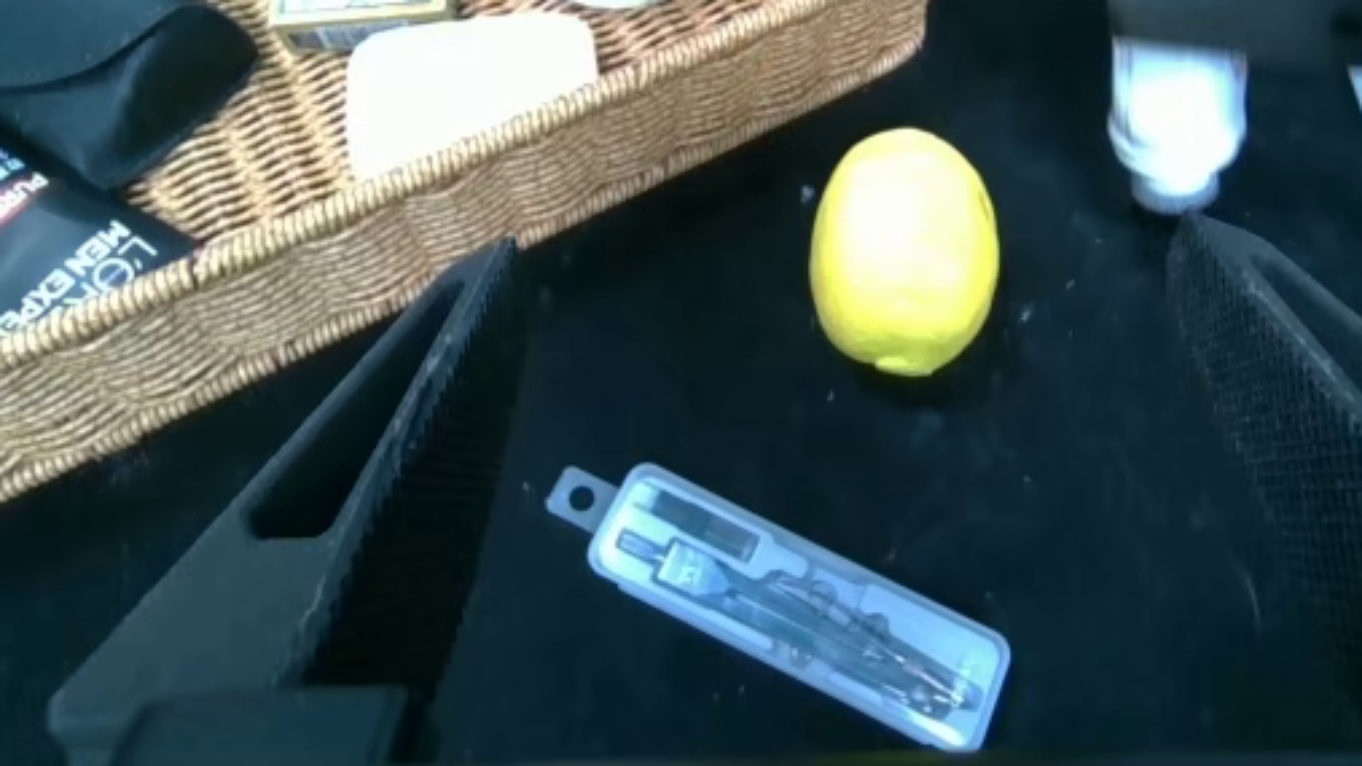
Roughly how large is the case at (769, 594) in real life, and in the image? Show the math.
Actual span ≈ 12.6 cm
Edge pixels: (606, 514), (994, 705)
Apparent span = √((994 - 606)² + (705 - 514)²) = 432 px
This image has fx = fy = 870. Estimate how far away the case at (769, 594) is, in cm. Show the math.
Depth = focal length · actual span / apparent span = 870 · 12.6 / 432 = 25.4 cm
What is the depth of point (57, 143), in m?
0.285
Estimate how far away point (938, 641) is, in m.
0.255
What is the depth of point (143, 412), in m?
0.263
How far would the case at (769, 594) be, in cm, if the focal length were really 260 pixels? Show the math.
Depth = focal length · actual span / apparent span = 260 · 12.6 / 432 = 7.6 cm
